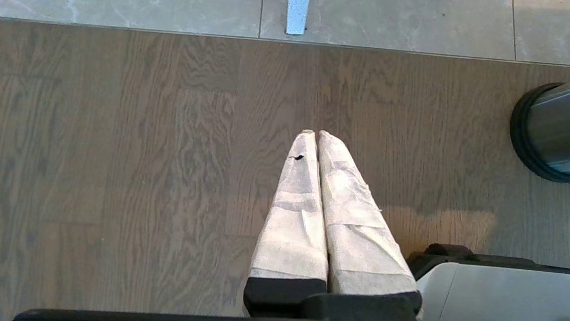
1. From the camera, how far is the surface at 526,110 in m? Reply in plain English.
Roughly 0.710 m from the viewpoint.
2. how far is the surface at 309,100 from the surface at 39,90 in real life
Give it in m. Reply in plain English.
About 0.595 m apart.
3. Please report the distance between the lens and the surface at 209,38. Give it in m. Reply in plain English.
I'd say 0.731 m.
4. depth of the surface at 39,90
Give it in m. Reply in plain English.
Looks like 0.696 m.
5. From this vantage point, how far off is the surface at 425,220 in m? Reply in plain English.
I'd estimate 0.696 m.
